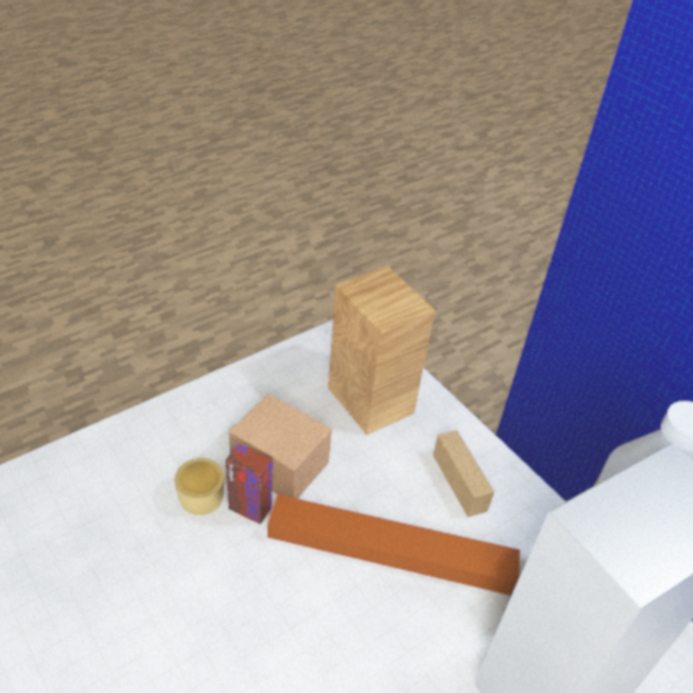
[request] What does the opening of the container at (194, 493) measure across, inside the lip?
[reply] 34 mm
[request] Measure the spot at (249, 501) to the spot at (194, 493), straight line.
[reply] 61 mm
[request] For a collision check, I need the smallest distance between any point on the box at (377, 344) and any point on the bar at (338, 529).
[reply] 100 mm
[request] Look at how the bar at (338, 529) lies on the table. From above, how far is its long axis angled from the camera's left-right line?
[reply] 12°
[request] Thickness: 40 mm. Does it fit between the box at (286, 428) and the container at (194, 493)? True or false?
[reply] false
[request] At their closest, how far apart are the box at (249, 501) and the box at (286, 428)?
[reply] 14 mm
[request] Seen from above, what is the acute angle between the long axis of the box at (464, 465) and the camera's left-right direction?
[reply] 69°
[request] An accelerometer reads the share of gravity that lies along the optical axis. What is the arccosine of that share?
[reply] 46°
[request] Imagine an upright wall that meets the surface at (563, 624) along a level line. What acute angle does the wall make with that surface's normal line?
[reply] 90°
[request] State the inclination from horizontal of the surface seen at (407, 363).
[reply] 90°
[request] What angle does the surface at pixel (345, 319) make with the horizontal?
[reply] 90°
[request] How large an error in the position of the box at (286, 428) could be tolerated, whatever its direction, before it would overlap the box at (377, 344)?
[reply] 49 mm
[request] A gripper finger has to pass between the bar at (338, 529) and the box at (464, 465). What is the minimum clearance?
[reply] 34 mm
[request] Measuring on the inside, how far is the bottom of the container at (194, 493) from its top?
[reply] 25 mm
